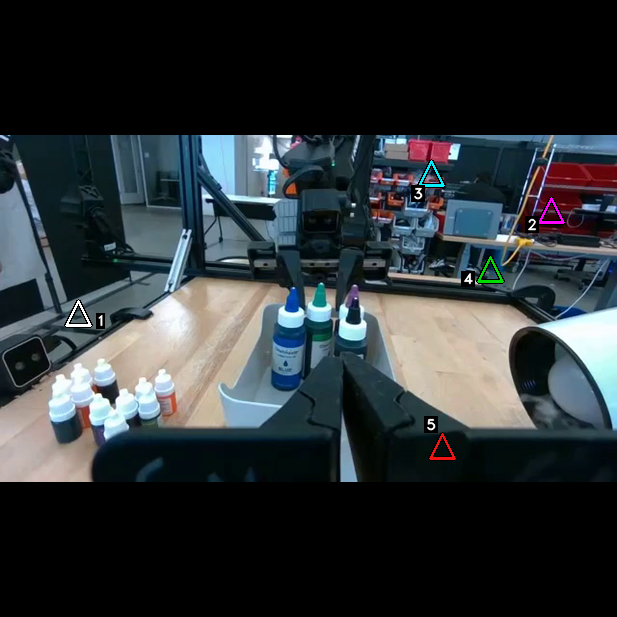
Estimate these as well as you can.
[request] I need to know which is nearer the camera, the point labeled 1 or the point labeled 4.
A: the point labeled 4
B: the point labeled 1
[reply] B
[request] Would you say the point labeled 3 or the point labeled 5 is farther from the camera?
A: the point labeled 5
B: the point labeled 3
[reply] B
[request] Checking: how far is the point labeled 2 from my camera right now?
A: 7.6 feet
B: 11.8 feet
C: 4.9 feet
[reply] B
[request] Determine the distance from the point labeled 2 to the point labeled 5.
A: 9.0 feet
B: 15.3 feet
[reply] B
